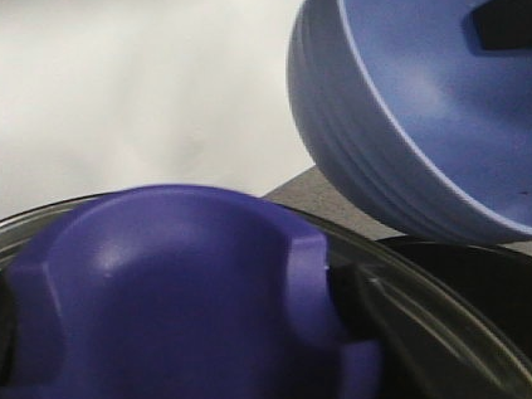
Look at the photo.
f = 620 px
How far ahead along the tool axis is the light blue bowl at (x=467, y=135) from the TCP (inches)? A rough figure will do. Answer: 8 inches.
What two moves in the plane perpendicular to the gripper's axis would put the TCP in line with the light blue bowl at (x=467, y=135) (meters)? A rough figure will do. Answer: 0.15 meters to the right / 0.04 meters down.
